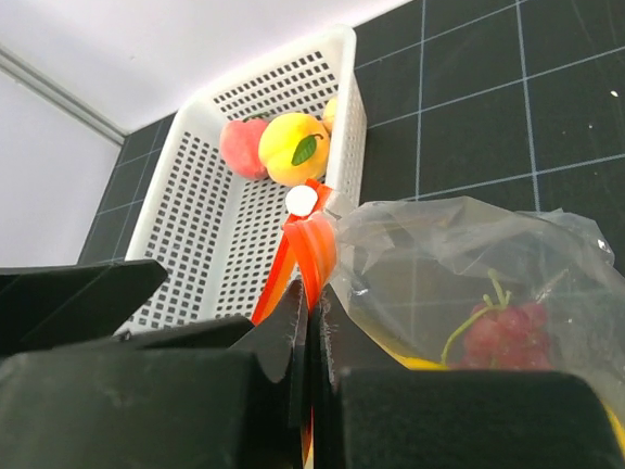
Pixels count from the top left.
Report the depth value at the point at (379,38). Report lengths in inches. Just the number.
21.7
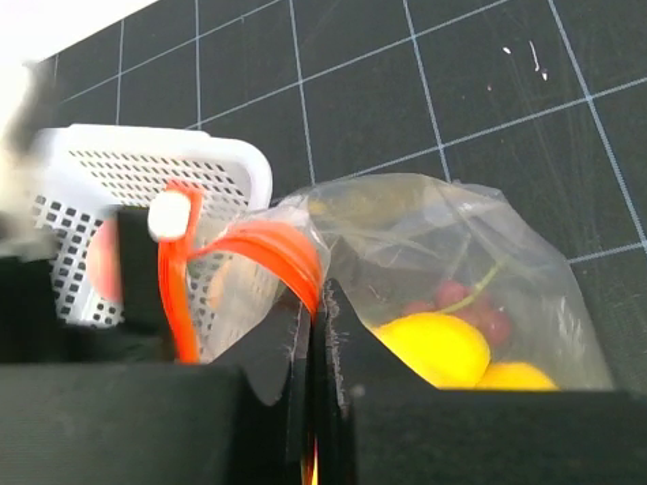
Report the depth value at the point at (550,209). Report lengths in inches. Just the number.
13.7
